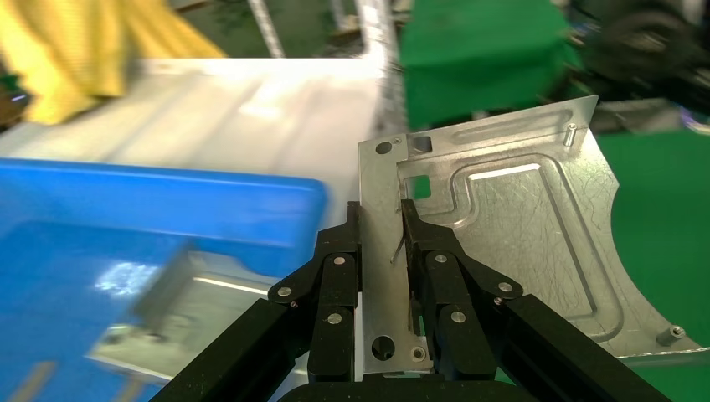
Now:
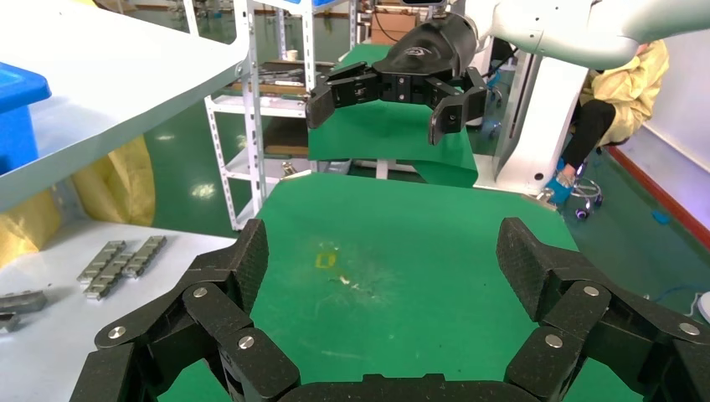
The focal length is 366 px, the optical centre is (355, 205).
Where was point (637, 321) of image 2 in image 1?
on the gripper
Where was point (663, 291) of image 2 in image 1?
out of view
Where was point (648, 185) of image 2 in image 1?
out of view
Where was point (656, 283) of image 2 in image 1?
out of view
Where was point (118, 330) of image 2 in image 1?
on the gripper
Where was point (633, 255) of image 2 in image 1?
out of view
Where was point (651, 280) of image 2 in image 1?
out of view
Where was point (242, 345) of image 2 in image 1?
on the gripper
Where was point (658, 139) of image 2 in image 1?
out of view
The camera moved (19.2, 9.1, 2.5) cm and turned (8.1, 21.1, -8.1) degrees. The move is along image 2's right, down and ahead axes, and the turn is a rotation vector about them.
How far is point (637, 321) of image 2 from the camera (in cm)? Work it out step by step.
In image 1: it moves with the camera, so can't triangulate
Depth by eye ~ 9.8 cm
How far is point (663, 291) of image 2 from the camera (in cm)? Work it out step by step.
In image 1: out of view, so can't triangulate
Depth by eye ~ 172.0 cm
